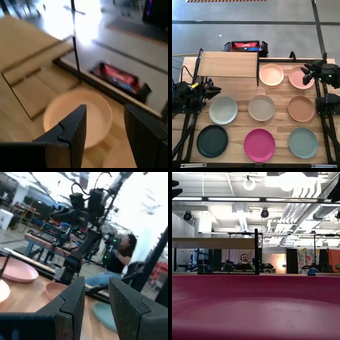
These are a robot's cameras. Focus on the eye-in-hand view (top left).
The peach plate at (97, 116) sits 33 centimetres from the gripper's fingertips.
